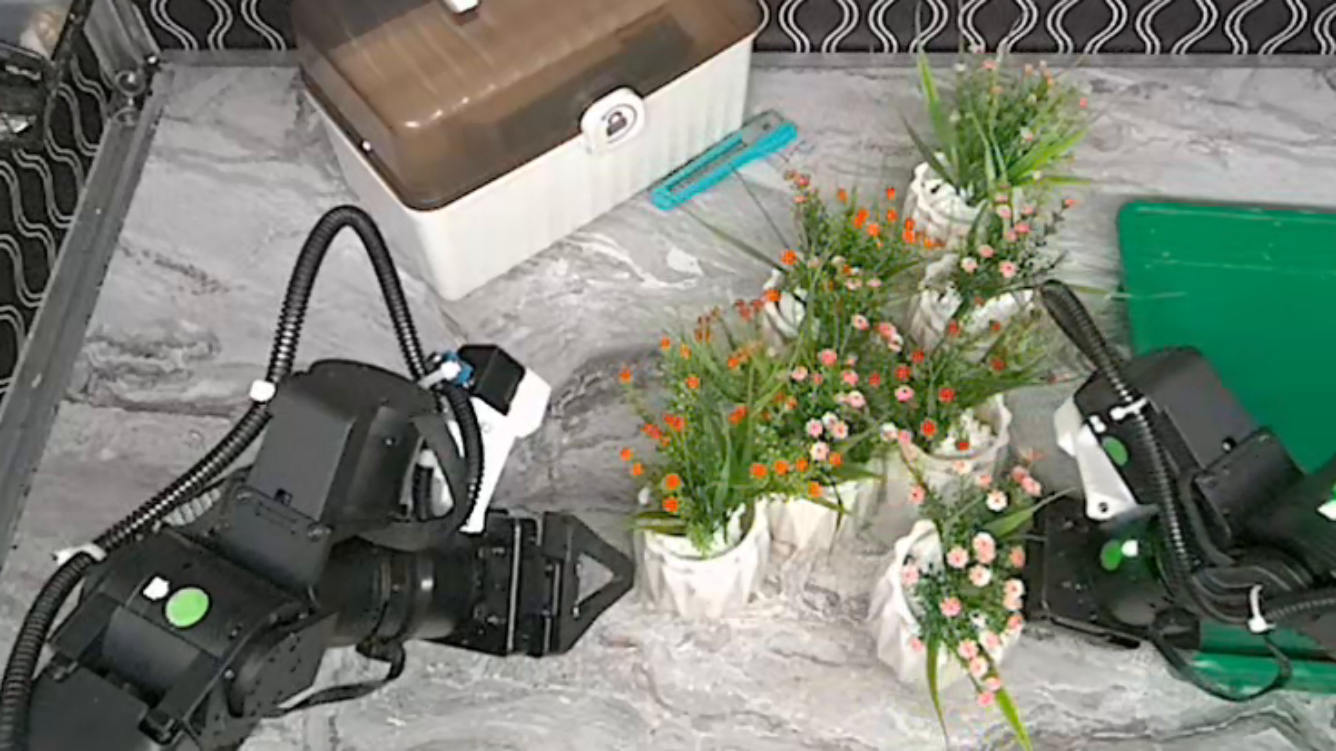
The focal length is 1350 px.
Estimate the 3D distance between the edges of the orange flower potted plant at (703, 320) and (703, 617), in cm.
19.1
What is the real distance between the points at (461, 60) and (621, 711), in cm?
44.0
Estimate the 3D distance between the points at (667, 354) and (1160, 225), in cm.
43.1
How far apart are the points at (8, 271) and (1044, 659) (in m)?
0.838
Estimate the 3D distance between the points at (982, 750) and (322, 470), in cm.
50.5
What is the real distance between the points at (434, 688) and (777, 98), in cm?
58.1
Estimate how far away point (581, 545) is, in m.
0.667
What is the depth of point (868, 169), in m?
1.155
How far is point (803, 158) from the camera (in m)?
1.159
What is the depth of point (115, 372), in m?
1.025
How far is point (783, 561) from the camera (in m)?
0.928
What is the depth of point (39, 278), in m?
1.122
